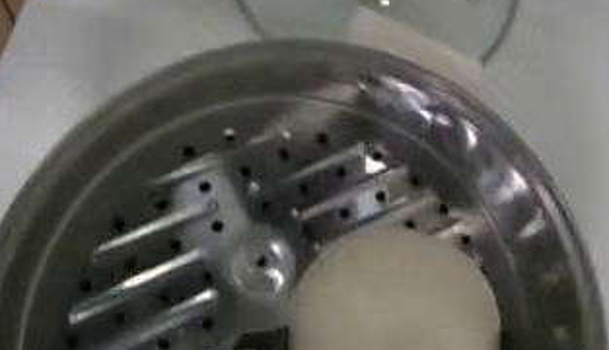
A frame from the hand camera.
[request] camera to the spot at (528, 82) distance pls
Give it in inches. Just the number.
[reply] 22.7
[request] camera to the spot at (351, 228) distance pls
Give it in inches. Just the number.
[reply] 14.5
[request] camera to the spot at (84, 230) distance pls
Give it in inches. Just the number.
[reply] 13.3
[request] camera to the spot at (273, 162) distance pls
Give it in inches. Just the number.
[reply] 14.5
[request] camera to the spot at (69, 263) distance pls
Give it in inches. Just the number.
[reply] 13.1
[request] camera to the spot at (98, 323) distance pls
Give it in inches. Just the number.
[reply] 13.2
